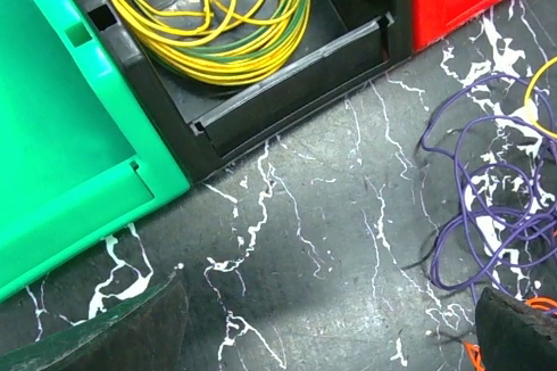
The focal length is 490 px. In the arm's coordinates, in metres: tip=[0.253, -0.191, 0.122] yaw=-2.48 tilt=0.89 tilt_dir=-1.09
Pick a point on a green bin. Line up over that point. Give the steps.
Green bin: pixel (16, 161)
Going straight down, the gripper lands at: (282, 267)
Gap right in the picture ≈ -0.124 m
Gap up in the picture ≈ 0.051 m
Picture right, in the arm's axes = (cos(yaw), sin(yaw)) = (cos(-2.48), sin(-2.48)) = (-0.789, -0.614)
Picture up, in the arm's axes = (-sin(yaw), cos(yaw)) = (0.614, -0.789)
Move = gap right · picture right + gap up · picture up = -0.124 · (-0.789, -0.614) + 0.051 · (0.614, -0.789) = (0.129, 0.036) m
Goal = tip + move = (0.253, -0.191) + (0.129, 0.036) = (0.382, -0.155) m
Length of the move = √(0.129² + 0.036²) = 0.134 m
Already lined up (within 0.02 m)? 0.134 ≥ 0.02, so no
